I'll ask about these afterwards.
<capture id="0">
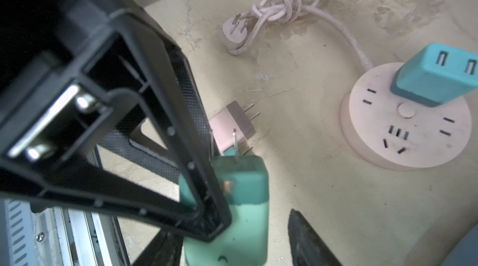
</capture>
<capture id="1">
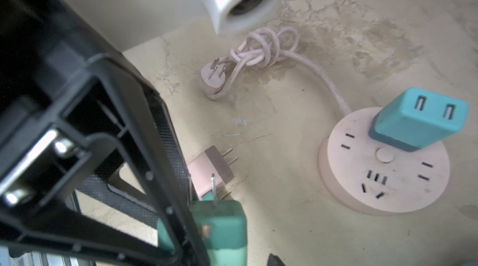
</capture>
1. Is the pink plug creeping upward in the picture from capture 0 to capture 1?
no
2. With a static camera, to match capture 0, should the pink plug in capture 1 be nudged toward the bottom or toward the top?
toward the top
